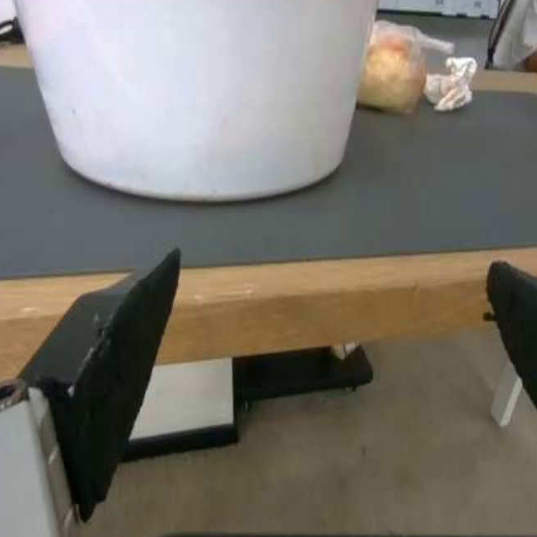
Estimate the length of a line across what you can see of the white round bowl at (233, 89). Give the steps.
Actual size ≈ 17.3 cm
Edges: (39, 89), (357, 89)
Size in the image = 357 − 39 = 318 px
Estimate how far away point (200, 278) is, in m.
0.166
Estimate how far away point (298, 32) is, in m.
0.180
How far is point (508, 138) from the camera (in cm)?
38.0
